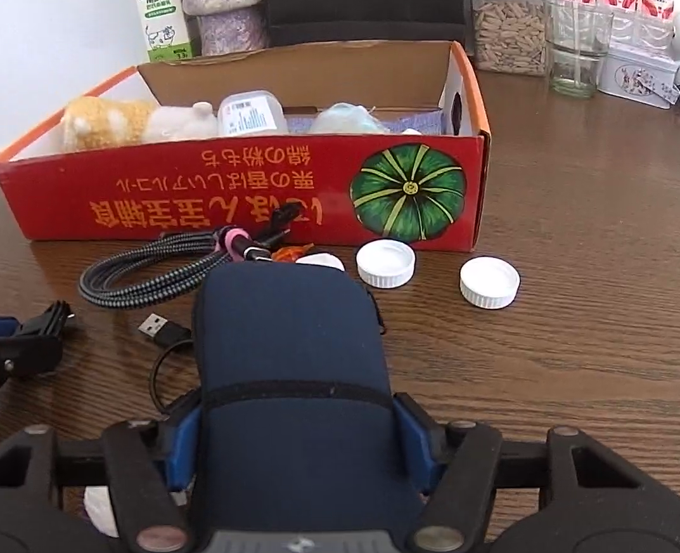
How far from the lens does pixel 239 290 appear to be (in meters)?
0.136

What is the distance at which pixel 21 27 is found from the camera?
757 mm

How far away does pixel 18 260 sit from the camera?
297mm

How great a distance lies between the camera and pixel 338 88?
434mm

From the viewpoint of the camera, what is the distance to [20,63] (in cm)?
81.8

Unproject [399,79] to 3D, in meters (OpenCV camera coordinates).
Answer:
(0.059, -0.186, 0.418)

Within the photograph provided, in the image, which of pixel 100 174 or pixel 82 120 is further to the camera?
pixel 82 120

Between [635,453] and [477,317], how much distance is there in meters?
0.101

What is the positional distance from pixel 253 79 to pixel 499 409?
0.389 m

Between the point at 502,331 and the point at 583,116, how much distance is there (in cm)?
34.1

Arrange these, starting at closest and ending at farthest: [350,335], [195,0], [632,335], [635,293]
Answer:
[350,335] < [632,335] < [635,293] < [195,0]

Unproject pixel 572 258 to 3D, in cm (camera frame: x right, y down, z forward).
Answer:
(13.7, -1.1, 25.4)

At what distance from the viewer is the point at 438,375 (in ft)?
0.653

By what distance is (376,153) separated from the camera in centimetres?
22.7

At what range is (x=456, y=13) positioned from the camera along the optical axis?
0.506 metres

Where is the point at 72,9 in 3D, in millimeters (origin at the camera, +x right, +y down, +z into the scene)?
(-518, -541, 716)

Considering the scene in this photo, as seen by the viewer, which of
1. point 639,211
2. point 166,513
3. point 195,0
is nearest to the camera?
point 166,513

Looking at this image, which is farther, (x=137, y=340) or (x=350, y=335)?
(x=137, y=340)

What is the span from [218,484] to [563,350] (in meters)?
0.169

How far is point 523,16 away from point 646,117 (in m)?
0.193

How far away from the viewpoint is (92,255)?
0.289 m

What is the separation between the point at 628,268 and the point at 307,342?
21.7 cm

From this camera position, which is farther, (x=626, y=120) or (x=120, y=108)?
(x=626, y=120)
